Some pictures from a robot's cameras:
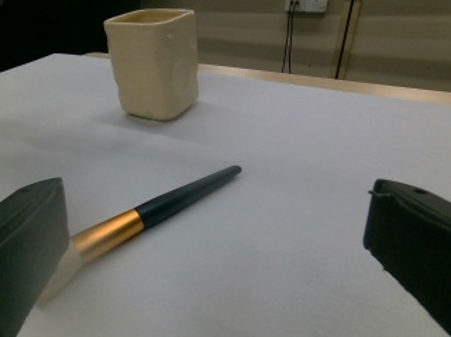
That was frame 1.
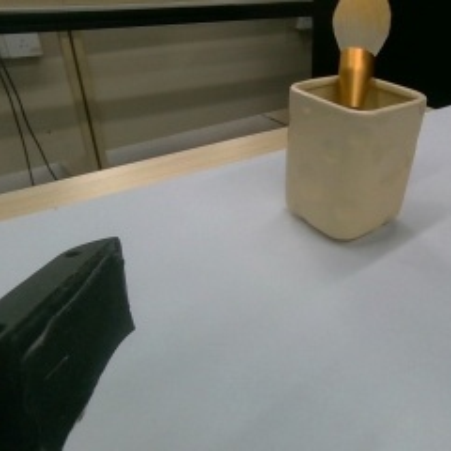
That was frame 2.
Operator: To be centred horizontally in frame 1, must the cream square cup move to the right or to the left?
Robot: right
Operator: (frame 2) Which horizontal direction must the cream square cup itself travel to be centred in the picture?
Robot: left
